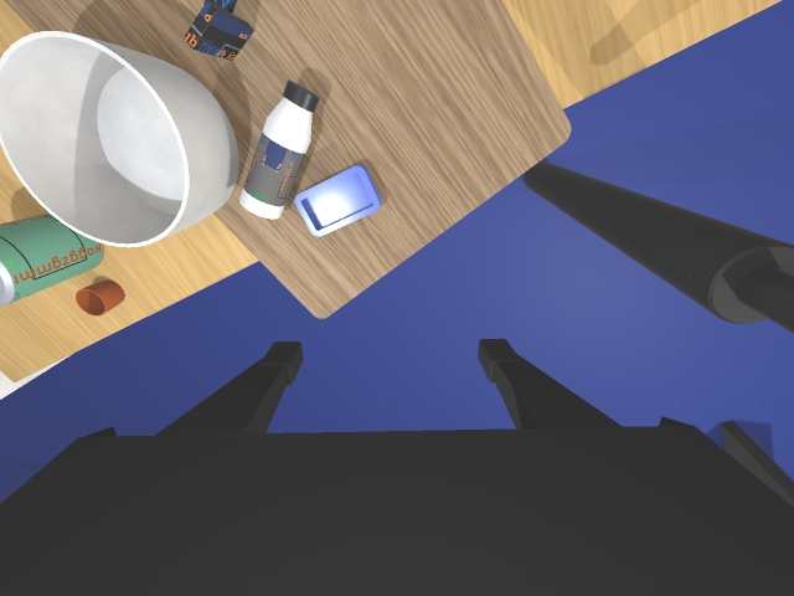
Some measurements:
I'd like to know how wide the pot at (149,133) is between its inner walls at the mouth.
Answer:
Around 15.5 centimetres.
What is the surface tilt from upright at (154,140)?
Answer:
Around 90 deg.
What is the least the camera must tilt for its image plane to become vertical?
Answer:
Around 63 deg.
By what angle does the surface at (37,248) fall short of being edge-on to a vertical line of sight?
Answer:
Around 0 deg.
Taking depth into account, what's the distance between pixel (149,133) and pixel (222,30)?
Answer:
Around 14.7 centimetres.
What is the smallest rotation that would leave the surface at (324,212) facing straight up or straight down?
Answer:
Around 0 deg.
